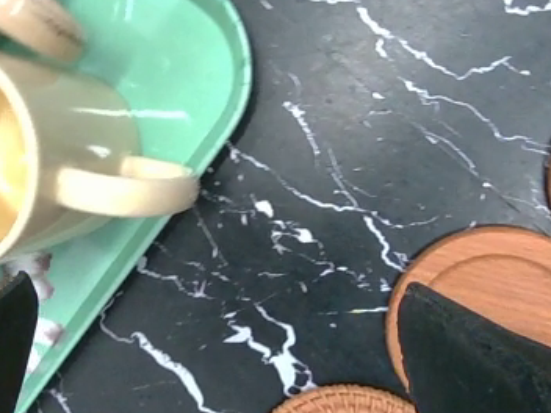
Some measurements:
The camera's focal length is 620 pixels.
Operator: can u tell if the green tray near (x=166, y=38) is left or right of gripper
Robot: I'd say left.
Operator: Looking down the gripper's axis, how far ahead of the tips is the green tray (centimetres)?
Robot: 15.8 cm.
